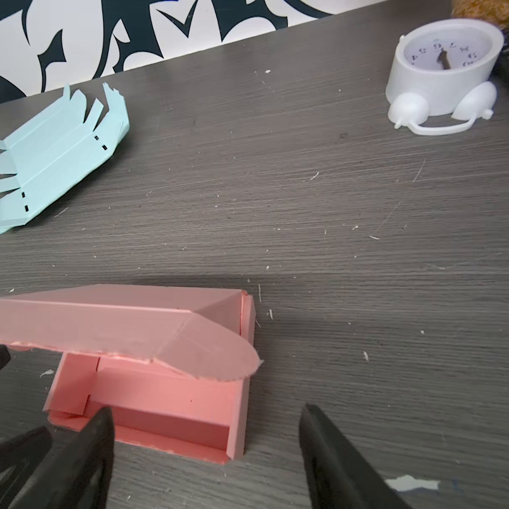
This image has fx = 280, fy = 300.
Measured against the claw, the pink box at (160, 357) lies left.
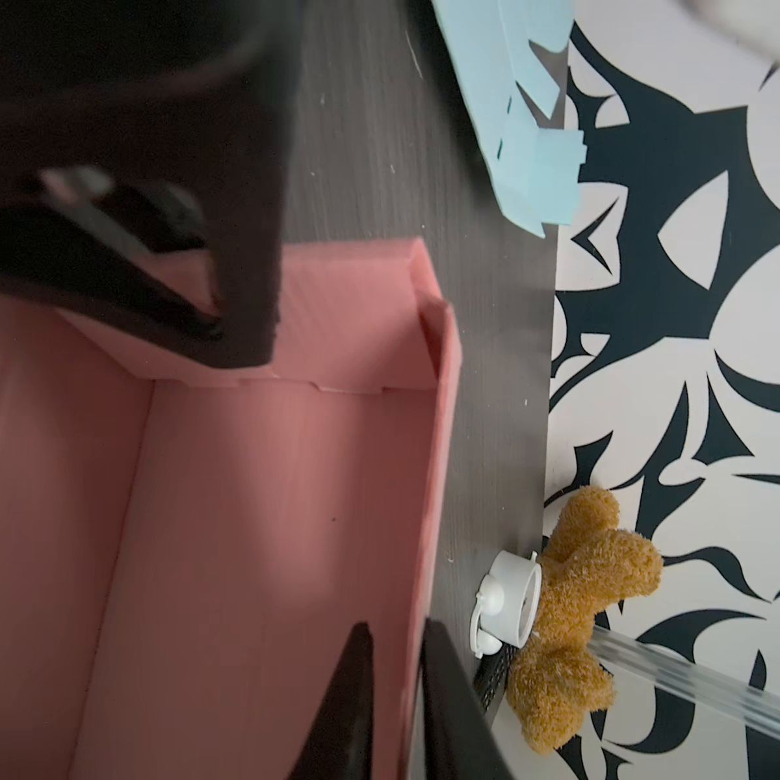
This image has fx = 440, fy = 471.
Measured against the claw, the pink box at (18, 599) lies left.
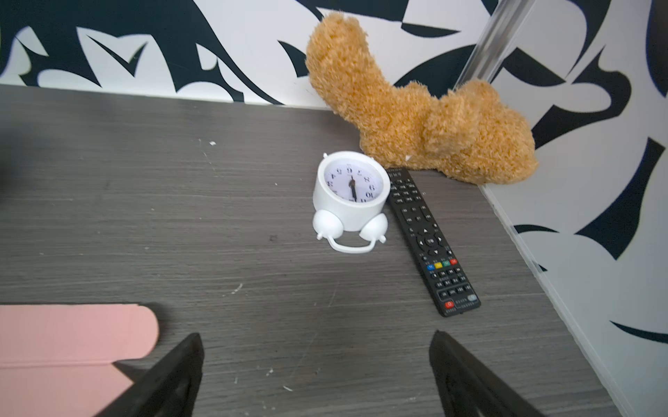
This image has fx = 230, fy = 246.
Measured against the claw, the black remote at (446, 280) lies right.
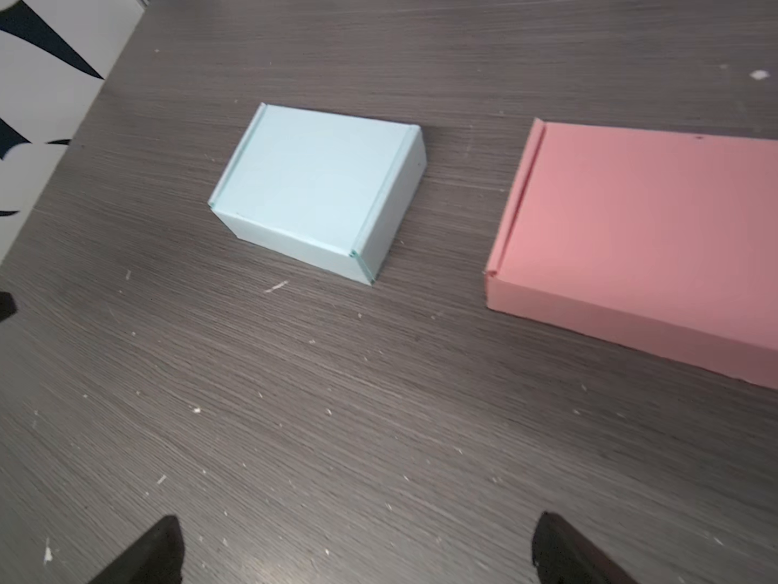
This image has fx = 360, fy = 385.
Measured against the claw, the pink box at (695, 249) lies right.
